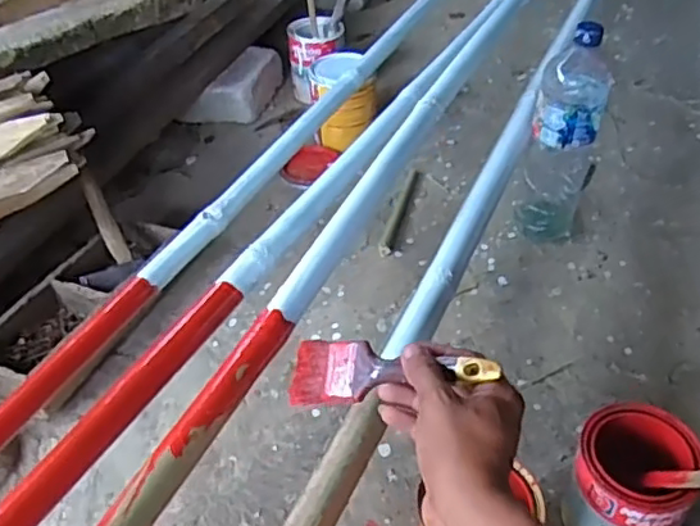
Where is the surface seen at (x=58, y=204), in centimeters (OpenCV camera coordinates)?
(-38.6, -7.7, 95.3)

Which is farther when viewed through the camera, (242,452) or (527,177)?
(527,177)

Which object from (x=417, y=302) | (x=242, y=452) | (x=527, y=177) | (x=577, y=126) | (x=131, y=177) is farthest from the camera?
(x=131, y=177)

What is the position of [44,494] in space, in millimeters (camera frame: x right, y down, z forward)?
(-244, 185, 576)

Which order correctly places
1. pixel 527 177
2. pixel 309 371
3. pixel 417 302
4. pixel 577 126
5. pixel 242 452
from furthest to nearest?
pixel 527 177 > pixel 577 126 > pixel 242 452 > pixel 417 302 > pixel 309 371

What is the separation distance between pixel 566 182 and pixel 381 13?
31.08 inches

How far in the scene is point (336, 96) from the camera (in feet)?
3.418

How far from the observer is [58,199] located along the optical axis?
0.951m

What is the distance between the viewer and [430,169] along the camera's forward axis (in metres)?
1.146

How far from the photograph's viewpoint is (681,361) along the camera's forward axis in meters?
0.867

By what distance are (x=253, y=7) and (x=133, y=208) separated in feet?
1.440

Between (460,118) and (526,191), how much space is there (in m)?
0.271

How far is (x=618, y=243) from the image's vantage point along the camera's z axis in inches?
40.29

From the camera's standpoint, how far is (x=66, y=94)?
1036 millimetres

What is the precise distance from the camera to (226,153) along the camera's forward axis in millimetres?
1193

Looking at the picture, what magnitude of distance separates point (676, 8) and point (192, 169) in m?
1.045

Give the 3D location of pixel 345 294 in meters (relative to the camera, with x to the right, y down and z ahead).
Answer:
(-0.006, 0.042, 0.975)

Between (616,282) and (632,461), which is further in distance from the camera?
(616,282)

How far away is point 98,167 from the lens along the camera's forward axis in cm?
99.9

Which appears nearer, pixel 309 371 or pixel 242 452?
pixel 309 371

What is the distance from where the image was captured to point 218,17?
3.922 ft

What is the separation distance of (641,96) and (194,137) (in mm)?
785

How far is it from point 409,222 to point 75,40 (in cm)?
52.0
